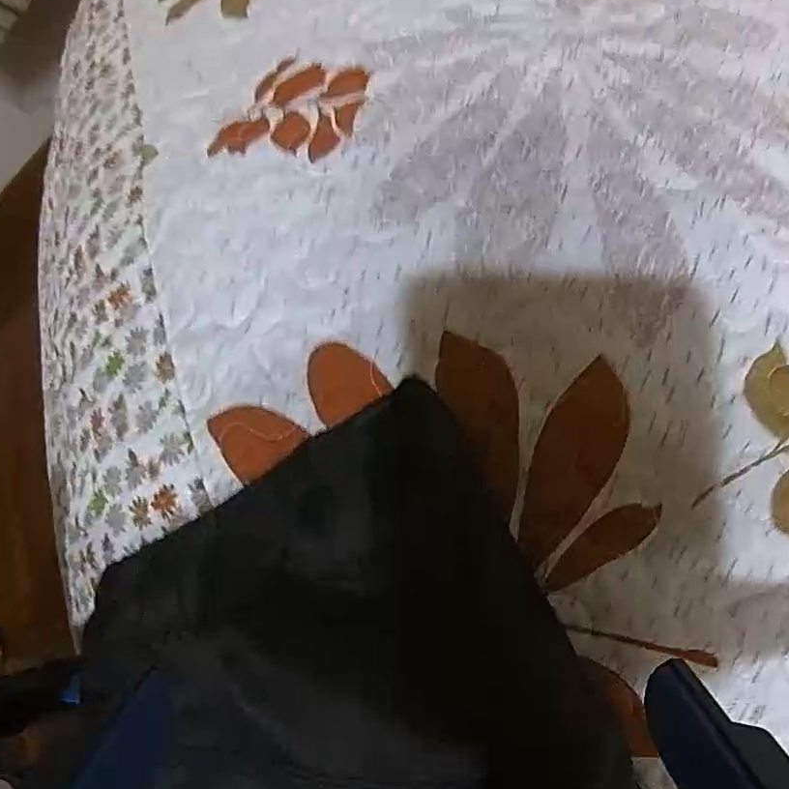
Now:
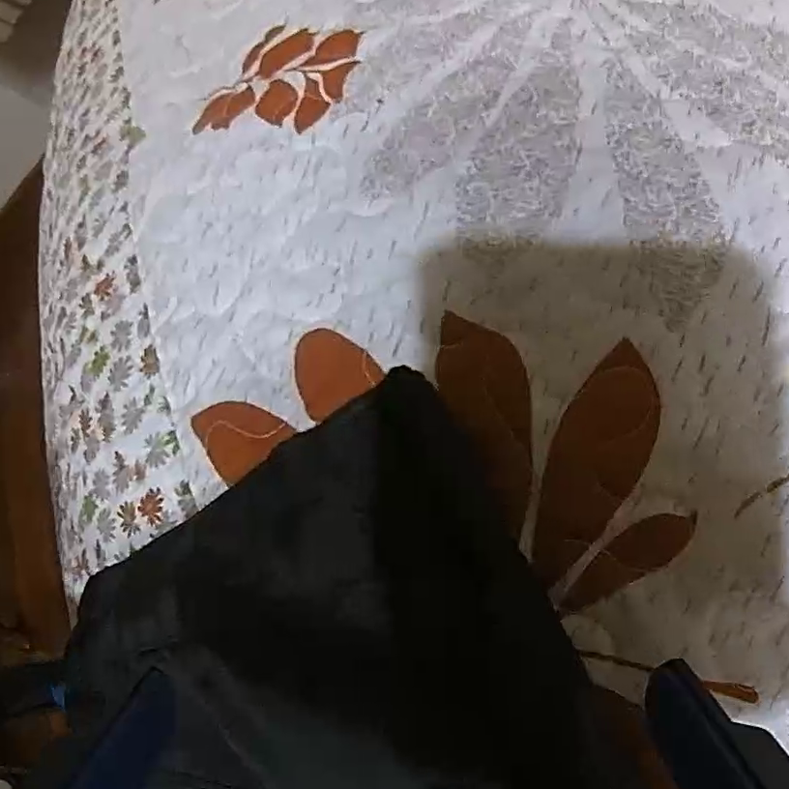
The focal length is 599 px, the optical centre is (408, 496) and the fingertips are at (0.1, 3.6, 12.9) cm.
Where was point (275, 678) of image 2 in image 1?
[296, 654]
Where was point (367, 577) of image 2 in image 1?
[380, 562]
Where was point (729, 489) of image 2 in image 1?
[689, 483]
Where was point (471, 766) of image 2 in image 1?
[471, 728]
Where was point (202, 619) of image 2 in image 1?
[225, 602]
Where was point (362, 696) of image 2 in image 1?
[379, 662]
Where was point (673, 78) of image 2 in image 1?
[648, 127]
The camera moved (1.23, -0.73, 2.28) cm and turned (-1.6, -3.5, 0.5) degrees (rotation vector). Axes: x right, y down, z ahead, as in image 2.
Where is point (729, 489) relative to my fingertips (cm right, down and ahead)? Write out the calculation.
Match in image 1: (689, 483)
Lens distortion: large, but it has little effect on this depth
With the camera's turn undone = (689, 483) rotated by (1.6, 3.5, -0.5) degrees = (735, 463)
Parallax in y = 463 − 489 = -26 px
Pixels from centre = 463 − 496 = -33 px
Depth = (focal length × move down − pixels from centre × move ahead) ÷ parallax = (599 × (-0.73) − (-33) × 2.28) ÷ (-26) = (-437.27 − (-75.24)) ÷ (-26) = -362.03 ÷ (-26) = 13.9 cm
Right of the camera ≈ 8.3 cm
Down from the camera ≈ -0.2 cm
Offset = (right, down, depth) − fingertips = (8.3, -0.2, 13.9) − (0.1, 3.6, 12.9) = (8.2, -3.8, 1.0) cm
Is that point where the fingertips would close? no
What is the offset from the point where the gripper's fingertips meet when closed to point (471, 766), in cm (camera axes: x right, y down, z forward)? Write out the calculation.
Match in image 1: (471, 728)
Lens distortion: too large to triangulate
Estimated depth ≈ 11.5 cm
Right of the camera ≈ 1.3 cm
Down from the camera ≈ 5.6 cm
Offset = (right, down, depth) − fingertips = (1.3, 5.6, 11.5) − (0.1, 3.6, 12.9) = (1.2, 2.0, -1.4) cm
Is that point where the fingertips would close? maybe
